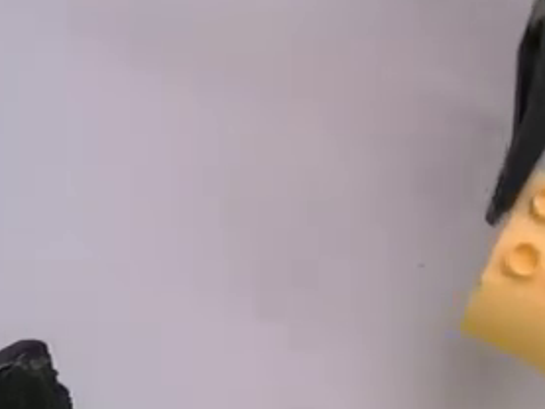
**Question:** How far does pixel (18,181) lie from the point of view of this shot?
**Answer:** 31.3 centimetres

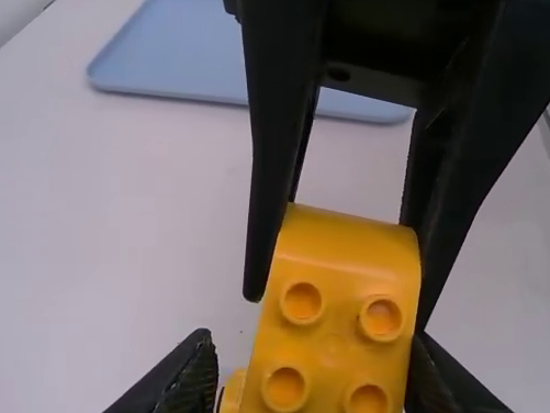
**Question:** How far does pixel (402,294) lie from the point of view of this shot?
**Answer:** 8.6 centimetres

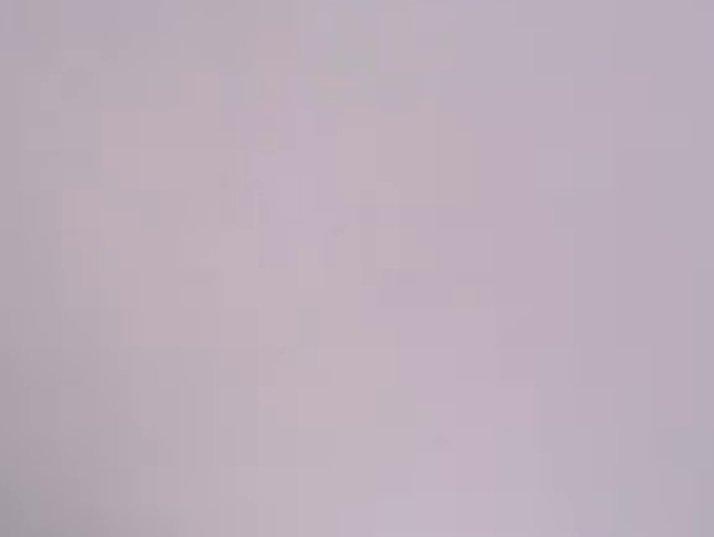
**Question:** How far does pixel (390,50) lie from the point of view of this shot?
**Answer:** 37.1 centimetres

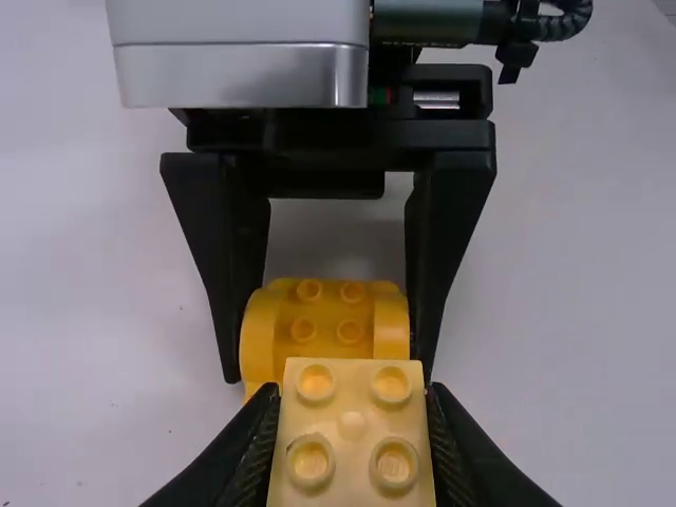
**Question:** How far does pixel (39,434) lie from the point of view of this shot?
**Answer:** 14.5 centimetres

